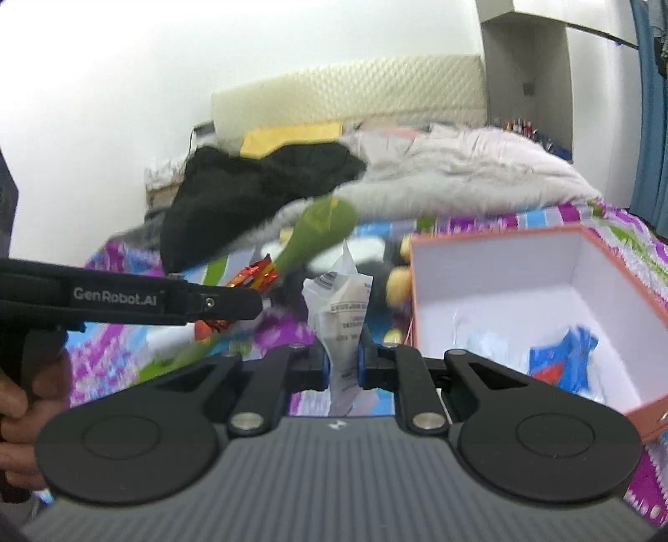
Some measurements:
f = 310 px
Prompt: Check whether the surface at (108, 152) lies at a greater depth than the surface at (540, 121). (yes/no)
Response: No.

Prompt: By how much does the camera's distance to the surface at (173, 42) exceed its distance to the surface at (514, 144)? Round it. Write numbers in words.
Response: Fifty-four centimetres.

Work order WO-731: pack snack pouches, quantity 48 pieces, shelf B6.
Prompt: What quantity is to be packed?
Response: The quantity to be packed is 48 pieces.

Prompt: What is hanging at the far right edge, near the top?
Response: It is a blue curtain.

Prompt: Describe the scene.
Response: A black gripper holds a crumpled white packet above a bed with a colourful patterned cover. An open box with a pinkish rim and a few packets inside sits on the right, and assorted items lie behind the gripper. Rumpled bedding and a pale quilted headboard are in the background.

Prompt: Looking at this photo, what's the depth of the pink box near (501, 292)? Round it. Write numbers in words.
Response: Forty-seven centimetres.

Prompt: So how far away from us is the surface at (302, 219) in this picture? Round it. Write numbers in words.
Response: Fifty-two centimetres.

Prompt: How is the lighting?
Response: Bright and slightly washed out.

